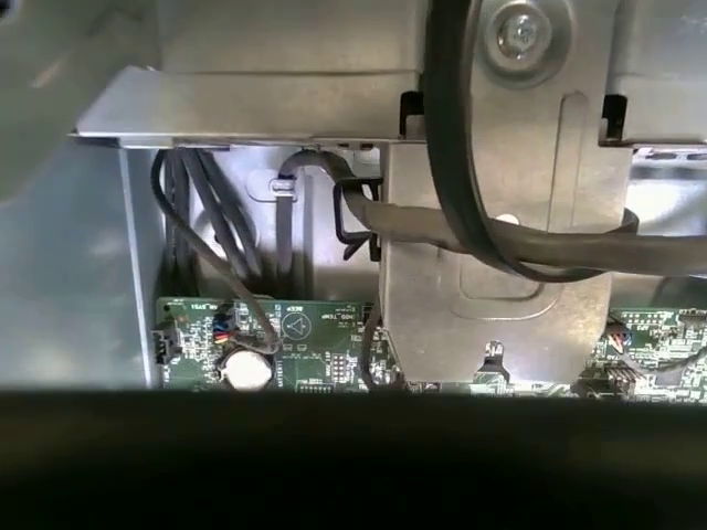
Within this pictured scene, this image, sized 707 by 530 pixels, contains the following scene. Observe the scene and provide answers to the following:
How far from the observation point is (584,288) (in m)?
0.093

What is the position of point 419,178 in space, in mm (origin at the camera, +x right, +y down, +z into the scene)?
(13, -18, 87)

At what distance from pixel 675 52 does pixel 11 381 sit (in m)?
0.165

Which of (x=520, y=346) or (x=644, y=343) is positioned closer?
(x=520, y=346)

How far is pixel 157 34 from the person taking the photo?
8.2cm

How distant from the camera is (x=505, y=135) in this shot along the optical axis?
0.281 feet

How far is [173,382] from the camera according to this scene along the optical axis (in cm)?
19.2

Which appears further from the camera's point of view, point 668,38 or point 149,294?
point 149,294

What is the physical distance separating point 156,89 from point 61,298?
0.256 ft

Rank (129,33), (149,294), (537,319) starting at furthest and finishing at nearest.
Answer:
(149,294), (537,319), (129,33)

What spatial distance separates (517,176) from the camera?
87 millimetres

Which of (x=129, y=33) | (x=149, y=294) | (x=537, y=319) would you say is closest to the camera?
(x=129, y=33)

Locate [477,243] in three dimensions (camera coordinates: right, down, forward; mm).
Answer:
(18, -4, 64)

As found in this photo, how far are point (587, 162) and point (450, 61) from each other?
0.168 ft

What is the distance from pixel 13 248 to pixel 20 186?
0.077 metres

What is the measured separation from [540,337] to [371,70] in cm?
6.6

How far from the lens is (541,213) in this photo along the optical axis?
0.088 metres

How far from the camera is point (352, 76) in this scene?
8.5 cm

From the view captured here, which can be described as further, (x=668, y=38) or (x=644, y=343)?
(x=644, y=343)

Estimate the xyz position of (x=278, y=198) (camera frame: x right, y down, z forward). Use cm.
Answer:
(-3.2, -3.1, 18.6)

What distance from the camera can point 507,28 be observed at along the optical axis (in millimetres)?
81

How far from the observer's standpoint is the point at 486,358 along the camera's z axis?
9.7 cm
